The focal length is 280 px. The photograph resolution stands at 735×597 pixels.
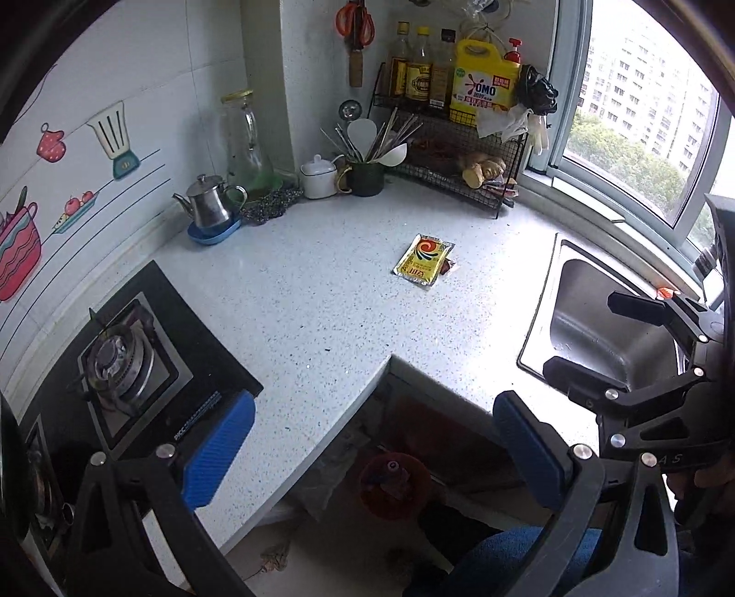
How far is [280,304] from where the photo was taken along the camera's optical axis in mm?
405

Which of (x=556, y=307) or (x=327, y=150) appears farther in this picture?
(x=327, y=150)

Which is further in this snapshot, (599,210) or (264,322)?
(599,210)

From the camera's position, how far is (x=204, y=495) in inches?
2.44

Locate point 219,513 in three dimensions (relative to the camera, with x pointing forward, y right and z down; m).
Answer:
(0.219, -0.172, 0.232)

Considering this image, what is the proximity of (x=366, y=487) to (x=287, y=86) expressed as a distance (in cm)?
112.6

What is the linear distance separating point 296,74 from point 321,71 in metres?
0.064

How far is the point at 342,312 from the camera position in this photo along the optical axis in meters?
0.398

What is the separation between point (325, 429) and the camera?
297 mm

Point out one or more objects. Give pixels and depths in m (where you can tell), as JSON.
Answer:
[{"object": "steel sink", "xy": [606, 331]}, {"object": "small red-brown packet", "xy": [449, 266], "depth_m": 0.447}, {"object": "speckled countertop", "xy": [321, 312], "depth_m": 0.398}, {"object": "yellow sachet", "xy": [423, 259], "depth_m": 0.452}, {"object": "gas stove", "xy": [123, 362]}, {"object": "red bin", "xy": [394, 484], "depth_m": 0.844}]

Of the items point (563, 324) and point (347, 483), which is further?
point (347, 483)

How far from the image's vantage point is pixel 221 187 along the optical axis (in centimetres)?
45.6

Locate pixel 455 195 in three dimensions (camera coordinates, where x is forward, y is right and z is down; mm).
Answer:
(622, 202, -273)

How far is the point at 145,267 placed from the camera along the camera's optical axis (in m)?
0.451

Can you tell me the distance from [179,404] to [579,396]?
16.05 inches

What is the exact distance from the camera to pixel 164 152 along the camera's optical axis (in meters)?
0.402

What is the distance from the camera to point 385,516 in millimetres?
666

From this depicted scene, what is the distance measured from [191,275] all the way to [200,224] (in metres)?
0.113
